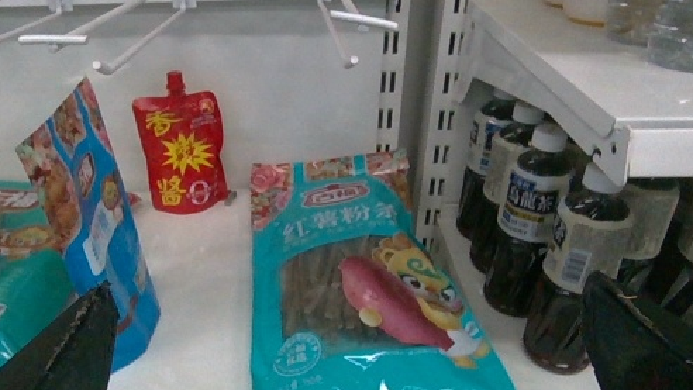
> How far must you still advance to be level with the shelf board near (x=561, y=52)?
Roughly 38 cm
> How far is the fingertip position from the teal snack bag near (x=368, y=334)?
Roughly 38 cm
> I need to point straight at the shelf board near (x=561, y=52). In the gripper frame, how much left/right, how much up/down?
Right: 21 cm and down: 8 cm
